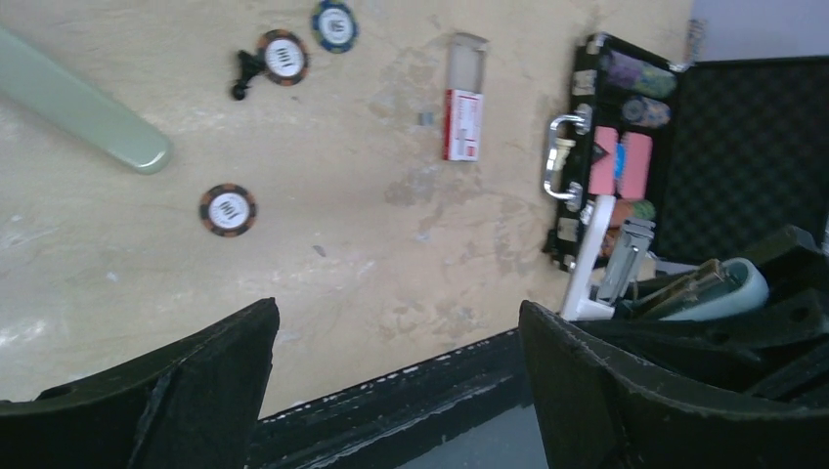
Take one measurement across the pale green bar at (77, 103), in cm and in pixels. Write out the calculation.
Real size ≈ 2.7 cm
Edge pixels: (61, 129), (90, 85)
Size in pixels = √((90 - 61)² + (129 - 85)²) = 53 px
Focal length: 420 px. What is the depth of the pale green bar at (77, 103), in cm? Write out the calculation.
Depth = focal length · real size / size in pixels = 420 · 2.7 / 53 = 21.4 cm
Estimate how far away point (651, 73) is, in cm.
56.2
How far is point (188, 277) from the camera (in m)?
0.304
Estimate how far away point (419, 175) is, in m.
0.414
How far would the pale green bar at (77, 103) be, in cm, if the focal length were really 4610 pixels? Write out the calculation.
Depth = focal length · real size / size in pixels = 4610 · 2.7 / 53 = 234.8 cm
